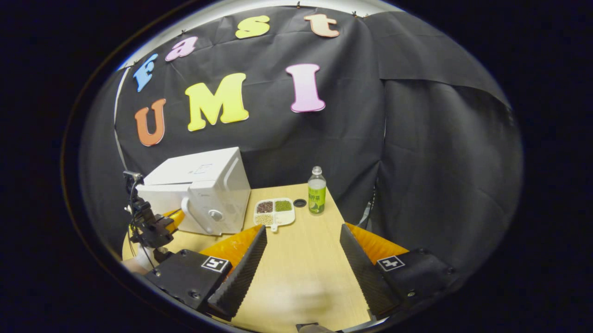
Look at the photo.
Camera distance of the point at x=293, y=116?
A) 67.8 cm B) 48.2 cm C) 34.4 cm
=> A
Is the point at x=264, y=122 nearer than 30 cm to the camera or not?
A) Yes B) No
=> B
distance from camera to the point at x=330, y=72?
A) 56.3 cm B) 25.9 cm C) 11.9 cm D) 5.5 cm
=> A
Depth reading at the point at x=349, y=71?
A) 117.7 cm B) 26.5 cm C) 55.9 cm
=> C
